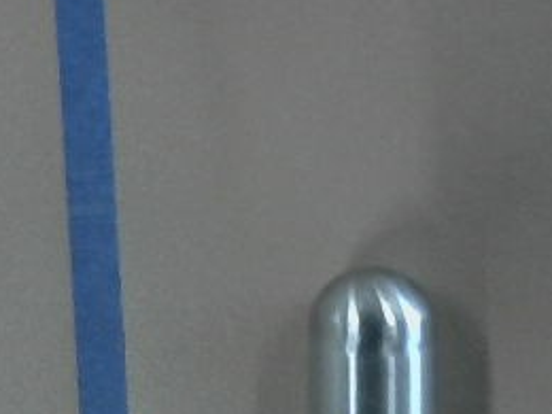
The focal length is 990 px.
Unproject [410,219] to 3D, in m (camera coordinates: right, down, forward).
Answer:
(0.027, 0.003, 0.196)

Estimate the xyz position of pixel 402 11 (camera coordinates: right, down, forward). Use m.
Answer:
(0.025, -0.039, 0.192)

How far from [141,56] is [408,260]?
0.067 m

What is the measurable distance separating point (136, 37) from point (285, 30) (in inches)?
1.17

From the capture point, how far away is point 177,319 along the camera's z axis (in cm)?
20.4

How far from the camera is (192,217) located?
0.202 m

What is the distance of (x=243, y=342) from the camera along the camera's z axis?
0.203 metres

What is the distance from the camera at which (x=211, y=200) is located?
201 mm

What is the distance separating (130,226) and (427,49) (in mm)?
69

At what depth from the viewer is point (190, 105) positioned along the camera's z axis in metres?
0.199

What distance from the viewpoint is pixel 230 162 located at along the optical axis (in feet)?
0.655

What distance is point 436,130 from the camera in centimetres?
19.4

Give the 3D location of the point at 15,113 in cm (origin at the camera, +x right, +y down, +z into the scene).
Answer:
(-5.2, -1.9, 20.4)

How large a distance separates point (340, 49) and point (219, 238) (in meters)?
0.045

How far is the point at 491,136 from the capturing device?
0.193m

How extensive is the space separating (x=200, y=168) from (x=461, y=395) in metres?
0.070

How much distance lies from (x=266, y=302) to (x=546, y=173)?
0.203 feet

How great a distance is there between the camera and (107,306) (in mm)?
205
